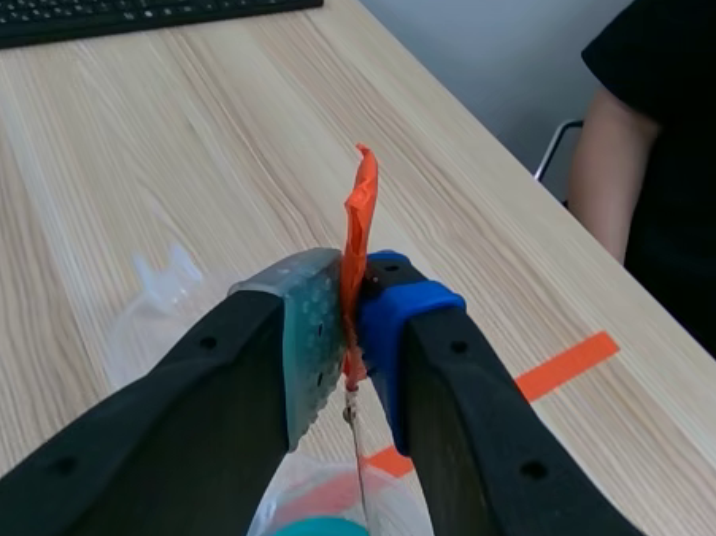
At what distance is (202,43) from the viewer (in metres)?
0.651

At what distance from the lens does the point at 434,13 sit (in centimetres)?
84.2

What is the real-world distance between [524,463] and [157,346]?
0.393m

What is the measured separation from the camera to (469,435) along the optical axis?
0.072 metres

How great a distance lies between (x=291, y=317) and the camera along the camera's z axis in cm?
10.5

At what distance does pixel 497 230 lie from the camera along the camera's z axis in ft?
1.731

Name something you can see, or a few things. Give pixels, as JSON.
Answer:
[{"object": "tag", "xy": [356, 221]}]

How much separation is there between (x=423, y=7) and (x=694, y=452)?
0.662m

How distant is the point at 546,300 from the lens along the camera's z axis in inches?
19.08

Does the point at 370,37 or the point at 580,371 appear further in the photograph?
the point at 370,37

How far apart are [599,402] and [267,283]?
1.262ft

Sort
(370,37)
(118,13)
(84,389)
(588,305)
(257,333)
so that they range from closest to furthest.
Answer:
(257,333)
(84,389)
(588,305)
(118,13)
(370,37)

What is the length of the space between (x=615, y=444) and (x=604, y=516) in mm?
395

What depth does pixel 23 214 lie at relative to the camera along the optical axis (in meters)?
0.487

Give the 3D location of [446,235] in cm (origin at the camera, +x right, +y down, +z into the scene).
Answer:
(7.5, -2.7, 51.7)

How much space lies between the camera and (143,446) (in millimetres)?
70

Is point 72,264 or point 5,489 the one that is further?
point 72,264

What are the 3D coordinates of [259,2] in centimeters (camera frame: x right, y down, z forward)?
(-10.8, -29.4, 69.2)
